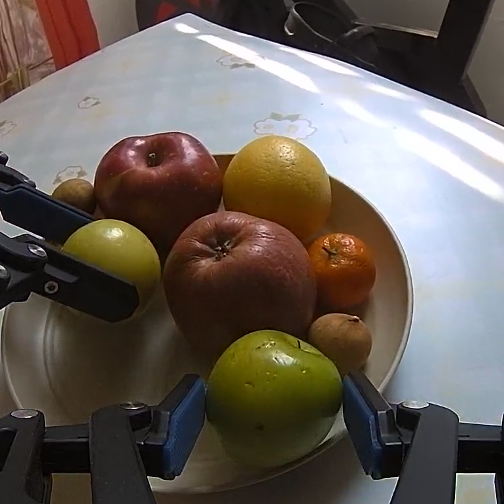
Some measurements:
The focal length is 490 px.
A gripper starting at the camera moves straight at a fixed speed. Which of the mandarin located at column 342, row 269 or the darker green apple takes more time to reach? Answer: The mandarin.
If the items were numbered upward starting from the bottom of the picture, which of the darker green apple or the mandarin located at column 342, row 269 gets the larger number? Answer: The mandarin.
